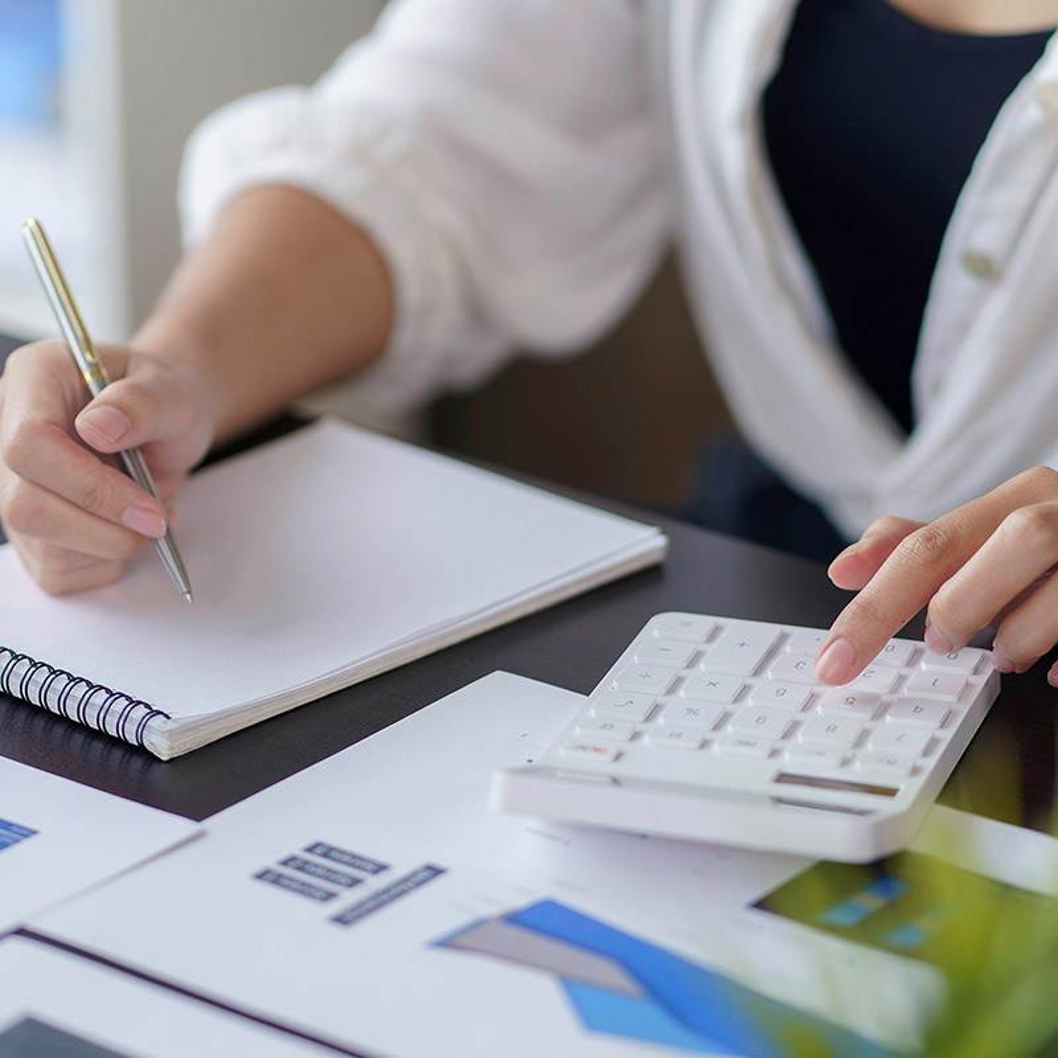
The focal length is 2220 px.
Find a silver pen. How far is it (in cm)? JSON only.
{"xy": [97, 380], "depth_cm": 74.8}
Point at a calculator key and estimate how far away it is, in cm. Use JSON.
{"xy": [741, 648], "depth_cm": 66.4}
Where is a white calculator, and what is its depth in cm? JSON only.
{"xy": [759, 741], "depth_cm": 60.7}
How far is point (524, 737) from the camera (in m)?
0.647
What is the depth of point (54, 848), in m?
0.593
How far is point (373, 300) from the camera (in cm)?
96.9
